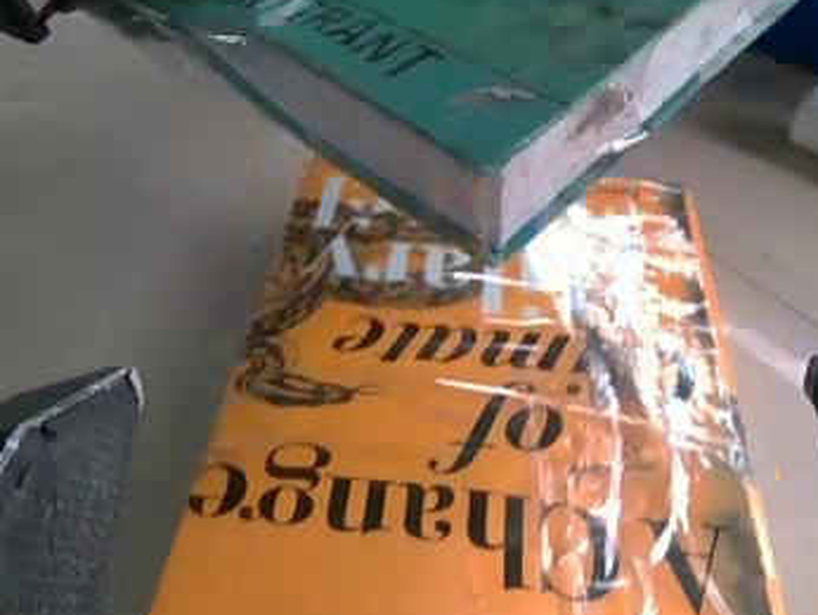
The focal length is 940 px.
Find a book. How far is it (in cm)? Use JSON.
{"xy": [474, 528], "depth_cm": 23.8}
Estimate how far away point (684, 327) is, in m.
0.304
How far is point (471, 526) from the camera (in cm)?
23.8
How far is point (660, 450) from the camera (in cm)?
26.3
